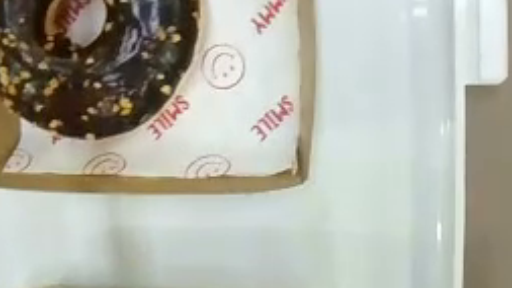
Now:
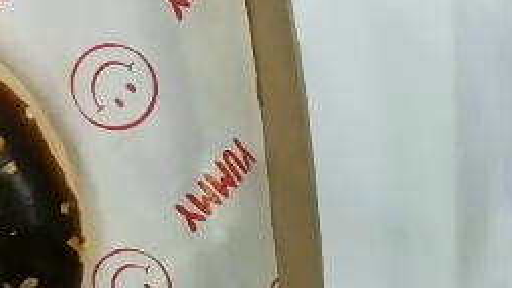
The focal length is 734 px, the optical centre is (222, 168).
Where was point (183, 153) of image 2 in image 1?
out of view
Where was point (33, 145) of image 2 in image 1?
out of view
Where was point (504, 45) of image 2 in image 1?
out of view
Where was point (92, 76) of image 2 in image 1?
out of view
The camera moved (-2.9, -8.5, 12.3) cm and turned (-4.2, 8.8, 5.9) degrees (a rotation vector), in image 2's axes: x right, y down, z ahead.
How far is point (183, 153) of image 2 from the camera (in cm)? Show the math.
In image 1: out of view, so can't triangulate
Depth by eye ≈ 14.8 cm
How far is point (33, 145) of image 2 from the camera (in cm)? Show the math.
In image 1: out of view, so can't triangulate
Depth by eye ≈ 12.9 cm
